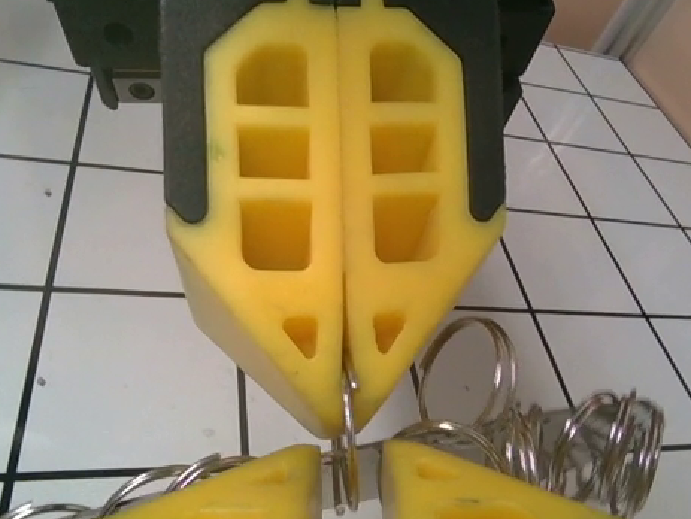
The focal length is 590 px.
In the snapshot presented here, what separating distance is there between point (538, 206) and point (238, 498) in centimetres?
45.4

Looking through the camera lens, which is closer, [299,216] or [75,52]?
[299,216]

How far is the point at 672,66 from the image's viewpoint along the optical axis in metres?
0.722

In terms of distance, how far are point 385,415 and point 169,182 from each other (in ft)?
0.843

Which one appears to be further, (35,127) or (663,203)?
(663,203)

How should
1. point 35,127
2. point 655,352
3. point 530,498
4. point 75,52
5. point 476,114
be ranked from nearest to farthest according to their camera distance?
1. point 530,498
2. point 476,114
3. point 75,52
4. point 35,127
5. point 655,352

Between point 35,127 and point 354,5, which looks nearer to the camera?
point 354,5

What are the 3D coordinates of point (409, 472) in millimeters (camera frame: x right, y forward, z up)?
(9, 78, -28)

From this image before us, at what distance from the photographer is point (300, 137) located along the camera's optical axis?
0.088 m

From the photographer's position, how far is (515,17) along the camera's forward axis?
12.8cm

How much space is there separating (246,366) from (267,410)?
21.2 cm

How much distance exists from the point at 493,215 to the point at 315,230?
0.027 meters

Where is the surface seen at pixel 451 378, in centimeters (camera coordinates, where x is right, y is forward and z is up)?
(6.2, 34.6, -7.0)

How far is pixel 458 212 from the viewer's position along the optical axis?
90 mm

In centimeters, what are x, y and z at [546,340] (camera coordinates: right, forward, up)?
(13.3, 38.8, -5.4)

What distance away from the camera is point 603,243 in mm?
478

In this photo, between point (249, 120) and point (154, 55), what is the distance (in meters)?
0.053

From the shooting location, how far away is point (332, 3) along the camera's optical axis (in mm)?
91

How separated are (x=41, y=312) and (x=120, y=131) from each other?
153 mm

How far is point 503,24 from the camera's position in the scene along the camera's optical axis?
12.8 centimetres

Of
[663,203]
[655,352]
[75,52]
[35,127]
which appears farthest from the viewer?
[663,203]

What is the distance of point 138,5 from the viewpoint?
11.3cm

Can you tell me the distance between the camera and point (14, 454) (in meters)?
0.252
